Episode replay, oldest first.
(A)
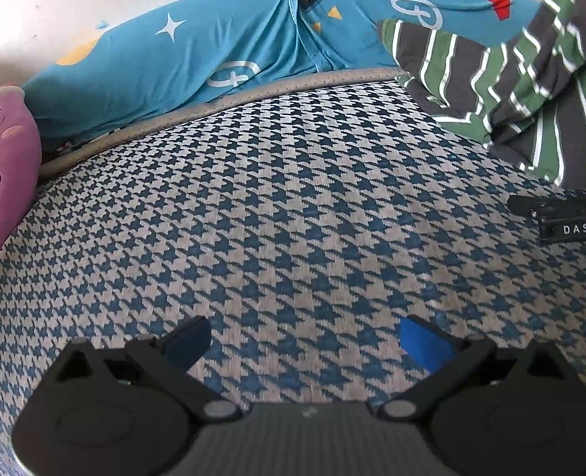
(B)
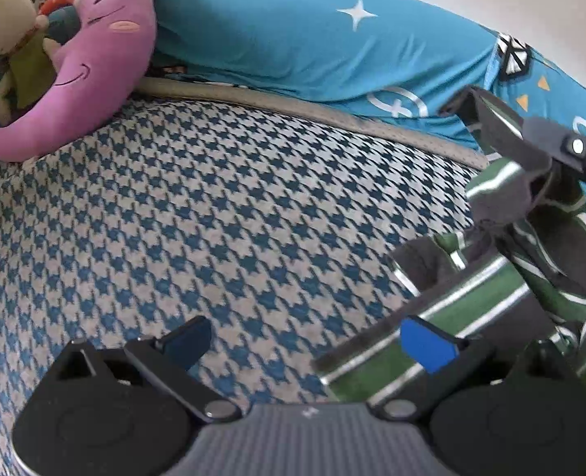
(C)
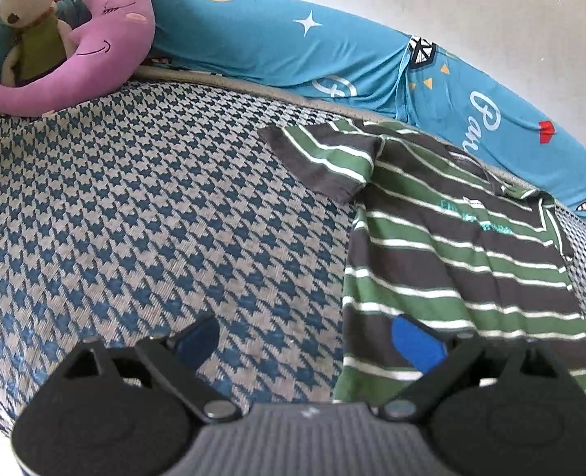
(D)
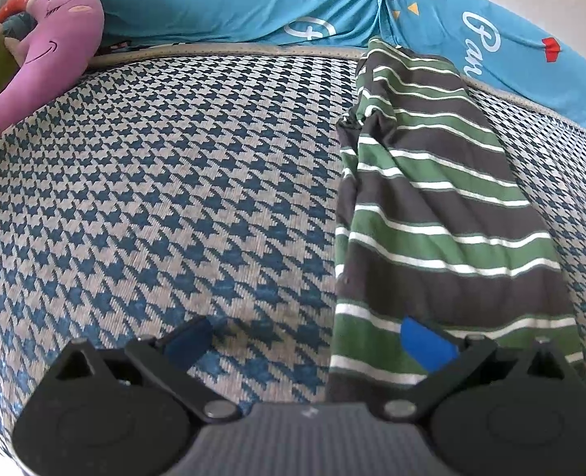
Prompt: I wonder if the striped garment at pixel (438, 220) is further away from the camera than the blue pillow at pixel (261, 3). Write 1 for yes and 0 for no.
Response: 0

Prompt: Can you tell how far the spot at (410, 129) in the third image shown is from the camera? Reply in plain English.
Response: It's 17.0 in away.

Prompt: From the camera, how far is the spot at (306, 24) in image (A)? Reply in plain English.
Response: Close to 15.6 in.

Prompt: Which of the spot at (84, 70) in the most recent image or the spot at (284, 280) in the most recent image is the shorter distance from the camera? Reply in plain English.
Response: The spot at (284, 280) in the most recent image is nearer the lens.

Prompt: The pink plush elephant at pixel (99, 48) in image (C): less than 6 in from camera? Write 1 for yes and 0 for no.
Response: 0

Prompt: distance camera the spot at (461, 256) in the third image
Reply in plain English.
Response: Somewhere near 11.6 in.

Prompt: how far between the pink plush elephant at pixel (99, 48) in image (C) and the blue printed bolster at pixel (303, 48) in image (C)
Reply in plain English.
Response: Somewhere around 12.6 in.

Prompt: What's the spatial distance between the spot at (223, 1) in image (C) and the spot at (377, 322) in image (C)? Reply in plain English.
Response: Straight line: 21.4 in.

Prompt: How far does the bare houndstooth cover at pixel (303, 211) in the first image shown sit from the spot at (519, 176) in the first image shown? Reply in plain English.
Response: approx 8.7 in

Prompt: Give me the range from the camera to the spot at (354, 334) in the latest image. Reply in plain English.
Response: 5.6 in or so.

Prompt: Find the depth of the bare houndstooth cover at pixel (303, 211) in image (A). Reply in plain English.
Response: Maybe 9.9 in.

